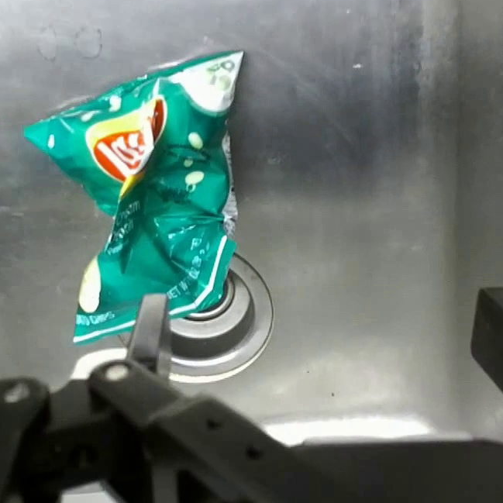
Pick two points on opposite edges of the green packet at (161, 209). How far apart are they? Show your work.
True size ≈ 13.2 cm
Endpoints: (130, 80), (187, 315)
Size in pixels = √((187 − 130)² + (315 − 80)²) = 242 px
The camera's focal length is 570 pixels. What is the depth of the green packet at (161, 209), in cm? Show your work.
Distance = focal length × true size / size in pixels = 570 × 13.2 / 242 = 31.1 cm
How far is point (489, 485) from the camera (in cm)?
8.3
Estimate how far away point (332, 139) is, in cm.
33.1
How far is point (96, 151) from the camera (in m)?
0.294
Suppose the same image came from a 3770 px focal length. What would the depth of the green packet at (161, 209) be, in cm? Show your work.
Distance = focal length × true size / size in pixels = 3770 × 13.2 / 242 = 205.6 cm
